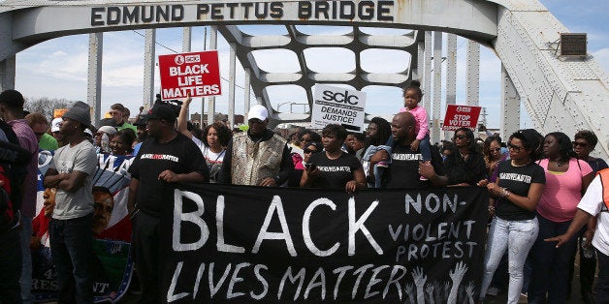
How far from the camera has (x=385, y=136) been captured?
243 inches

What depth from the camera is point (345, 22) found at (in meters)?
9.75

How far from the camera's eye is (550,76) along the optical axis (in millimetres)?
8109

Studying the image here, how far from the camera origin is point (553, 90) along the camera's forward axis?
8.02 metres

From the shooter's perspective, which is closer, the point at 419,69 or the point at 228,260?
the point at 228,260

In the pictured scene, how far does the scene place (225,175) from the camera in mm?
5203

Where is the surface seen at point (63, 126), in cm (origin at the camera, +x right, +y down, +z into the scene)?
(-218, -23, 460)

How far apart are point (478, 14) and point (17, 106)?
7769 mm

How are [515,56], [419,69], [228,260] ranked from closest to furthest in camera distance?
[228,260] < [515,56] < [419,69]

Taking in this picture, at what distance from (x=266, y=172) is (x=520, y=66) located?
19.6ft

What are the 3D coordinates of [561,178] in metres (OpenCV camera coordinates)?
(2.57, 0.27, 5.08)

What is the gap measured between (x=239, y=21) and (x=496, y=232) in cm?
683

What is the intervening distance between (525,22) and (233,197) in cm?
662

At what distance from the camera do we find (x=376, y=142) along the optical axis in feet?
20.5

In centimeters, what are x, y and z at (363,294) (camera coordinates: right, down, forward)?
(52, 126, 450)

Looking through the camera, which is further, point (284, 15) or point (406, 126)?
point (284, 15)

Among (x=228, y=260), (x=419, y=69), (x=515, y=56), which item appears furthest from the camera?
(x=419, y=69)

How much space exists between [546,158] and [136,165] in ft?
13.4

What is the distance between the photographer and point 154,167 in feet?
14.9

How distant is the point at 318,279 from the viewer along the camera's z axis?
4461 millimetres

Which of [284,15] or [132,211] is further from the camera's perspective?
[284,15]

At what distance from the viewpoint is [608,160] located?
22.7 ft

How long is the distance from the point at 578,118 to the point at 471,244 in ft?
12.3
